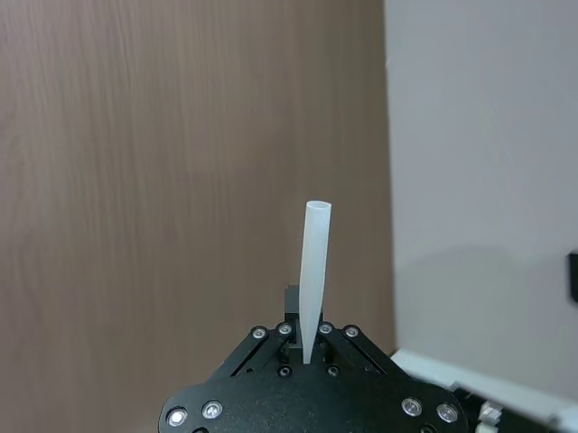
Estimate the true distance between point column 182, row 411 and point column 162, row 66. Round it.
36 cm.
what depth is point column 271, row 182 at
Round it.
50 cm.
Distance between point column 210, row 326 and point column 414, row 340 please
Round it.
55 cm.
